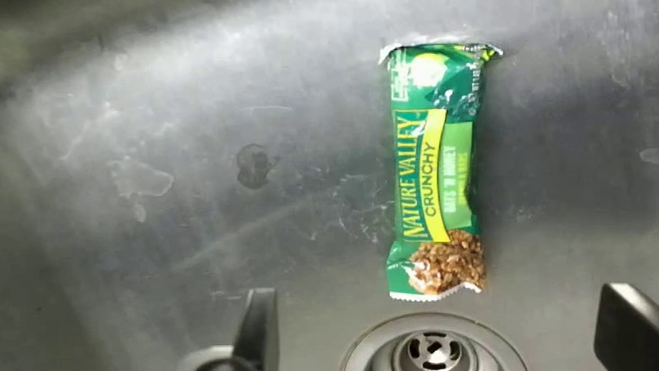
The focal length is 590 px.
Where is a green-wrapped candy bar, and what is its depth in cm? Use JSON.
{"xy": [434, 265], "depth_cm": 30.0}
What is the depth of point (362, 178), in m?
0.309
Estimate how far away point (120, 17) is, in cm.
29.3
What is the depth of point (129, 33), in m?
0.296
